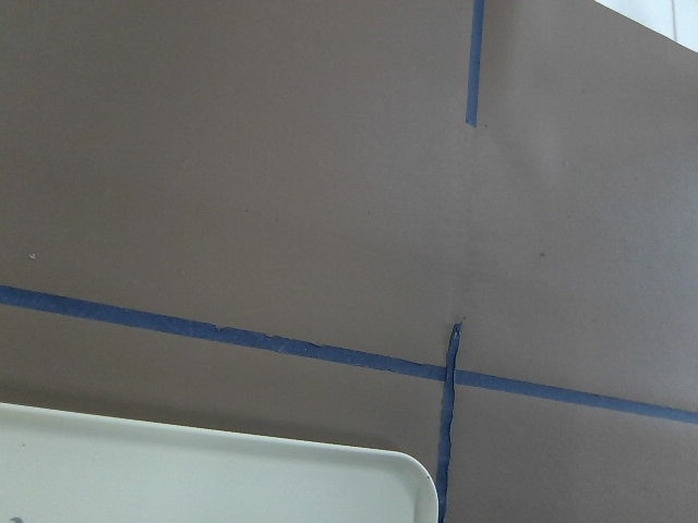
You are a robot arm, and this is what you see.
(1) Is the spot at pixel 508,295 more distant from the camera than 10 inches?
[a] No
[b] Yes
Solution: [b] Yes
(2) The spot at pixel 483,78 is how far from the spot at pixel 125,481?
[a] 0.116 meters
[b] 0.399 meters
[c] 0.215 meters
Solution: [b] 0.399 meters
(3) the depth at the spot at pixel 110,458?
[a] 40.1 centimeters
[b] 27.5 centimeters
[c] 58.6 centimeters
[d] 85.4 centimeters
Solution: [b] 27.5 centimeters
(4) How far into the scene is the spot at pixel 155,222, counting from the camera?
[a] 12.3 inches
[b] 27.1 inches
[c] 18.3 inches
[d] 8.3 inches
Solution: [a] 12.3 inches
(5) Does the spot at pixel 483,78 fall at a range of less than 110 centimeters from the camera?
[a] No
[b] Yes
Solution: [b] Yes
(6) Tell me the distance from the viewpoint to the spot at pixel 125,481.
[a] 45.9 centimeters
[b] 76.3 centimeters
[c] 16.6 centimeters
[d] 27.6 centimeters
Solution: [d] 27.6 centimeters
